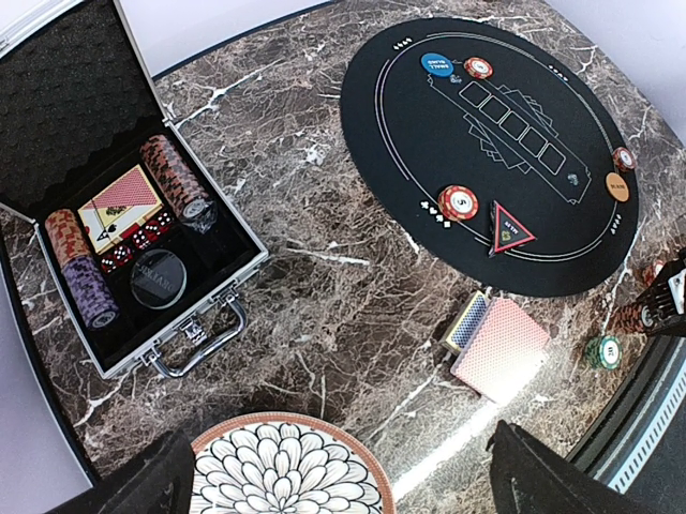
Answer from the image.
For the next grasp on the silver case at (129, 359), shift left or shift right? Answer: left
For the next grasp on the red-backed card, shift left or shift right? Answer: left
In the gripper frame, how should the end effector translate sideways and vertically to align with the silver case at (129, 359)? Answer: left 19.3 cm and down 11.9 cm
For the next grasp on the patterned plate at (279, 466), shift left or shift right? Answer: left
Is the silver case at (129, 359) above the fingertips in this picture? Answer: yes
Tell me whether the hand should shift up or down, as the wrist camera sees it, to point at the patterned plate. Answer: down
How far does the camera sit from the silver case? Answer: 29.6 cm
